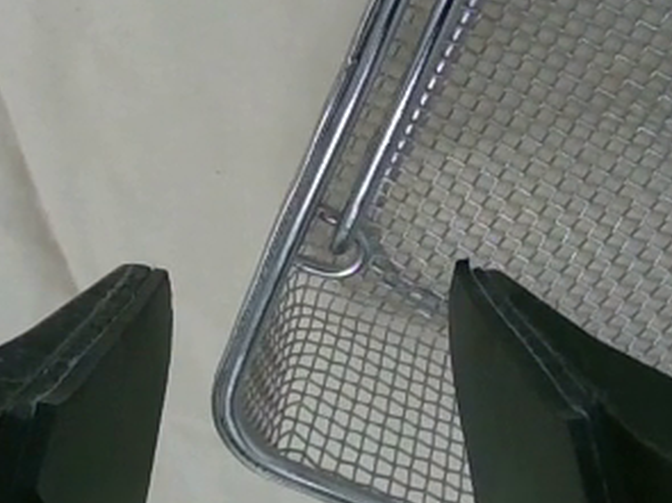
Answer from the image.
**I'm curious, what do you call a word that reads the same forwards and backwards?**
A word that reads the same in both directions is called a palindrome.

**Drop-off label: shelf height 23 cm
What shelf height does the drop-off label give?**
23 cm

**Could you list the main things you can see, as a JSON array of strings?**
["metal wire mesh basket", "dark gripper fingers", "pale cloth-like surface"]

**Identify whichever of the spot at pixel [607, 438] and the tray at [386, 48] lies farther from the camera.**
tray at [386, 48]

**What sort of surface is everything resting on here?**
A pale, cream-coloured cloth-like surface

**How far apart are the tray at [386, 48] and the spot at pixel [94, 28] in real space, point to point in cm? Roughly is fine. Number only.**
11

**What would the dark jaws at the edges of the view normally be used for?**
Gripping and picking things up

